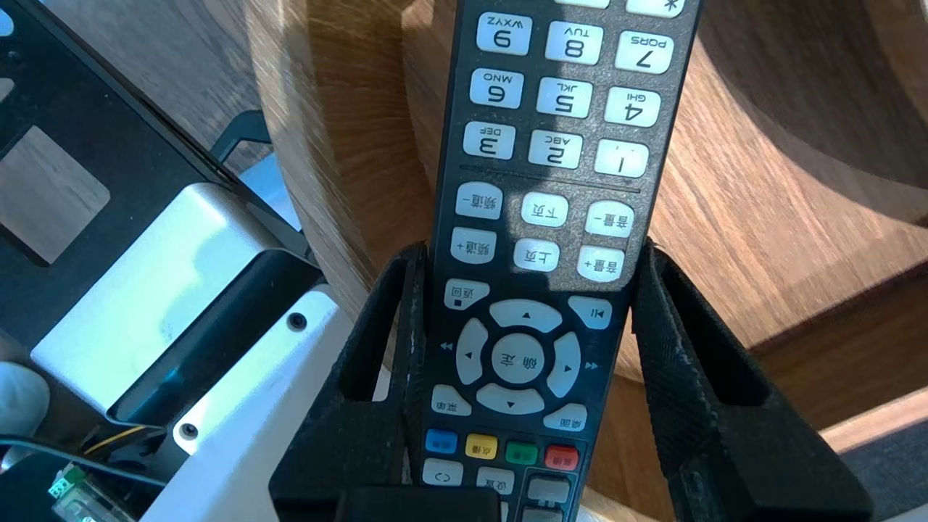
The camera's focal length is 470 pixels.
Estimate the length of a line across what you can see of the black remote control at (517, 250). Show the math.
True span ≈ 4.5 cm
Endpoints: (432, 240), (635, 265)
Apparent span = √((635 - 432)² + (265 - 240)²) = 205 px
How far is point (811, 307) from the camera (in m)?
0.230
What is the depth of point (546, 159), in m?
0.099
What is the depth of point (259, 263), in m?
0.243
